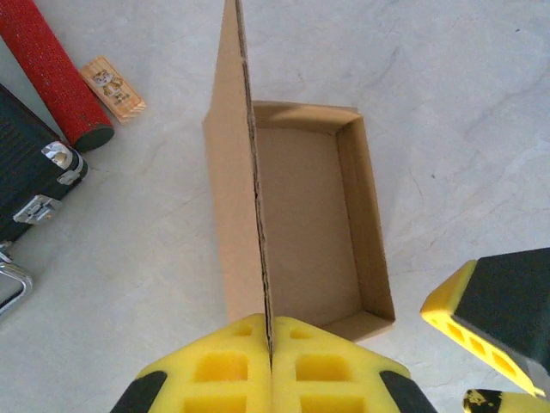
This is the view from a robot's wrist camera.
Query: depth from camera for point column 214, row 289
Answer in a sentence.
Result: The distance between the lens and point column 214, row 289 is 31.5 centimetres.
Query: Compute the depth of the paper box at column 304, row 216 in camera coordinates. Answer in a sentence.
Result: The z-distance from the camera to the paper box at column 304, row 216 is 32.6 centimetres.
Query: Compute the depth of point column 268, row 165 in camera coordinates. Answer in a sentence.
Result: In camera coordinates, point column 268, row 165 has a depth of 32.1 centimetres.
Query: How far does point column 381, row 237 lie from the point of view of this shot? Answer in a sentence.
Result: From the viewpoint of this photo, point column 381, row 237 is 30.0 centimetres away.
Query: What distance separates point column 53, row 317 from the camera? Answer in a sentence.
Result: Measured from the camera, point column 53, row 317 is 28.9 centimetres away.
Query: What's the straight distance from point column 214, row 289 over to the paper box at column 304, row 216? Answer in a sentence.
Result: Between point column 214, row 289 and the paper box at column 304, row 216, the distance is 10.9 centimetres.
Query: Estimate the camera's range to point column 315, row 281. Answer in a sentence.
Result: The distance between the lens and point column 315, row 281 is 32.2 centimetres.
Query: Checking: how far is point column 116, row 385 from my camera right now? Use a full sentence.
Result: The camera's distance to point column 116, row 385 comes out to 29.1 centimetres.
